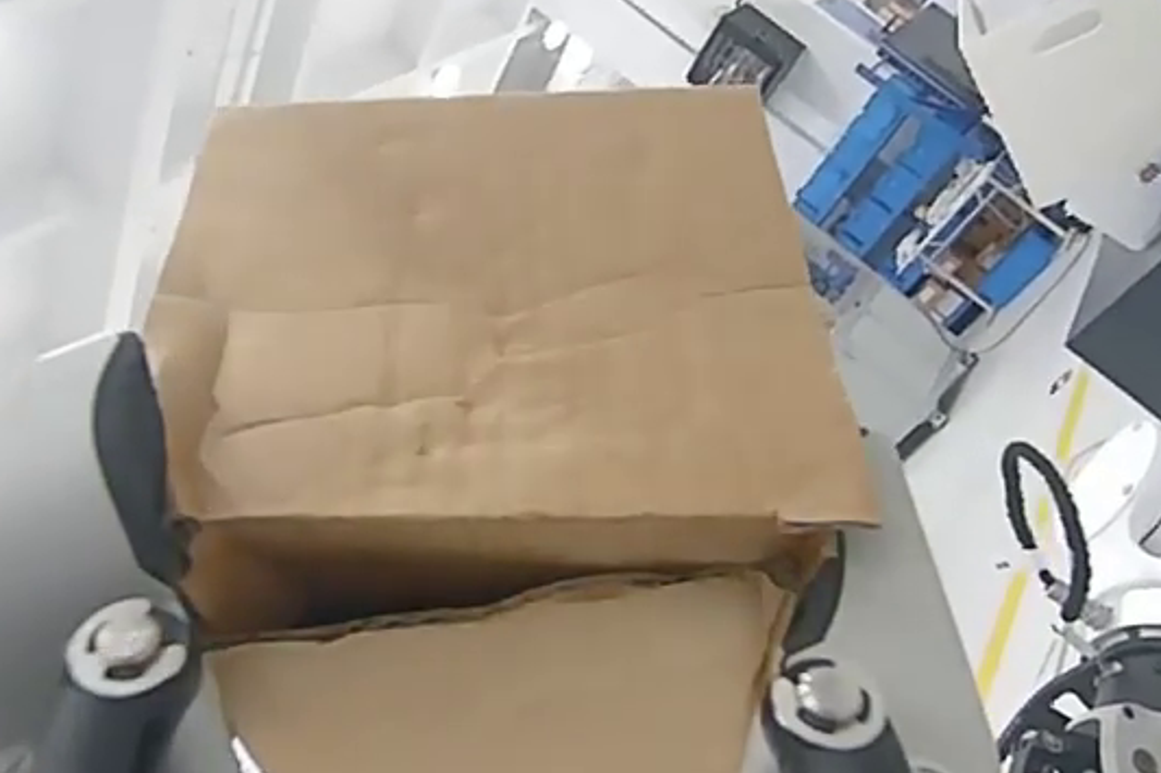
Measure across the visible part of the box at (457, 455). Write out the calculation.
Actual span ≈ 7.3 cm
Opposite edges: (170, 472), (857, 432)
Span in the image = √((857 - 170)² + (472 - 432)²) = 688 px
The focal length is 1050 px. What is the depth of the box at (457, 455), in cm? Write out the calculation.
Depth = focal length · actual span / span in the image = 1050 · 7.3 / 688 = 11.1 cm
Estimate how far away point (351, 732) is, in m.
0.120
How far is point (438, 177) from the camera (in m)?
0.137
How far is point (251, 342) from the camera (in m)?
0.120
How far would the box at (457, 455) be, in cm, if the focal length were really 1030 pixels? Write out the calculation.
Depth = focal length · actual span / span in the image = 1030 · 7.3 / 688 = 10.9 cm
